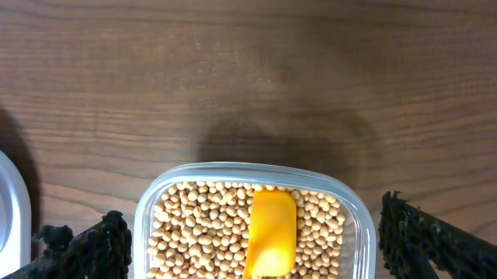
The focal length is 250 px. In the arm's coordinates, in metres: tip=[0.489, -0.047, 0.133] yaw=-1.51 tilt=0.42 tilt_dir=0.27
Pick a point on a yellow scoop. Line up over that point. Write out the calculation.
Yellow scoop: pixel (269, 260)
Spot straight below the gripper: (257, 186)
Gap right in the picture ≈ 0.009 m
Gap up in the picture ≈ -0.045 m
Picture right, in the arm's axes = (cos(yaw), sin(yaw)) = (cos(-1.51), sin(-1.51)) = (0.061, -0.998)
Picture up, in the arm's axes = (-sin(yaw), cos(yaw)) = (0.998, 0.061)
Move = gap right × picture right + gap up × picture up = 0.009 × (0.061, -0.998) + (-0.045) × (0.998, 0.061) = (-0.044, -0.012) m
Target = tip + move = (0.489, -0.047) + (-0.044, -0.012) = (0.445, -0.059) m
Distance to move = √((-0.044)² + (-0.012)²) = 0.046 m
Lined up already (within 0.02 m)? 0.046 ≥ 0.02, so no
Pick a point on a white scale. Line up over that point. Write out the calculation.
White scale: pixel (14, 198)
Spot straight below the gripper: (257, 186)
Gap right in the picture ≈ -0.235 m
Gap up in the picture ≈ -0.025 m
Picture right, in the arm's axes = (cos(yaw), sin(yaw)) = (cos(-1.51), sin(-1.51)) = (0.061, -0.998)
Picture up, in the arm's axes = (-sin(yaw), cos(yaw)) = (0.998, 0.061)
Move = gap right × picture right + gap up × picture up = -0.235 × (0.061, -0.998) + (-0.025) × (0.998, 0.061) = (-0.039, 0.233) m
Target = tip + move = (0.489, -0.047) + (-0.039, 0.233) = (0.450, 0.186) m
Distance to move = √((-0.039)² + 0.233²) = 0.236 m
Lined up already (within 0.02 m)? 0.236 ≥ 0.02, so no
